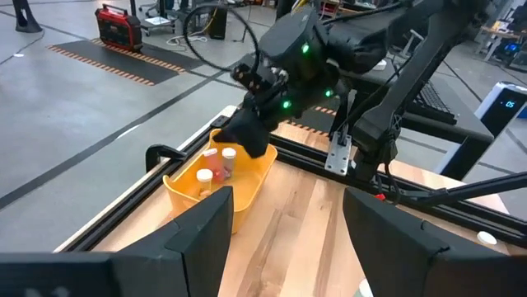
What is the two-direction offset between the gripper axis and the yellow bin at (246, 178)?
left by 5.2 centimetres, down by 18.8 centimetres
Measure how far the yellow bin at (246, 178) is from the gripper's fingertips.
45.0 centimetres
